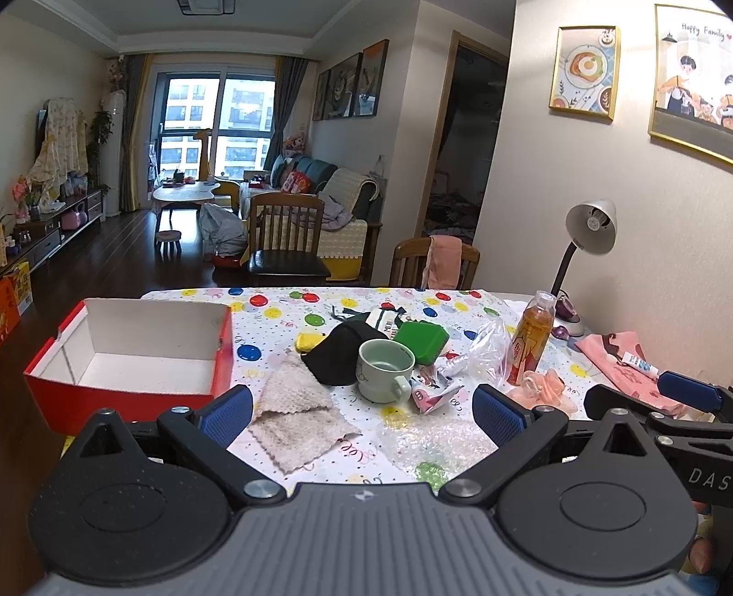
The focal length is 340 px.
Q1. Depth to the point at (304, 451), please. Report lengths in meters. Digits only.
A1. 0.401

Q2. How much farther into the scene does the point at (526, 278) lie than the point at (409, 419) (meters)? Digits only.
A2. 0.739

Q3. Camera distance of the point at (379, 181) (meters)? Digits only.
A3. 2.353

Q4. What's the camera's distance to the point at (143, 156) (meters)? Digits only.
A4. 3.747

